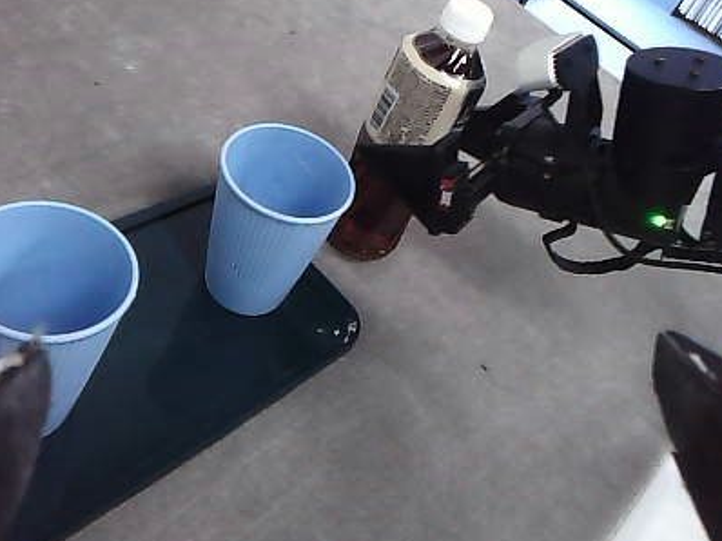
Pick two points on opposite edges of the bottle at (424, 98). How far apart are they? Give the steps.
True span ≈ 20.9 cm
Endpoints: (342, 251), (478, 0)
Span in the image = √((478 − 342)² + (251 − 0)²) = 285 px
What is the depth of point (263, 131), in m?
0.51
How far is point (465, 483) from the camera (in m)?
0.51
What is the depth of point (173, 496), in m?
0.44
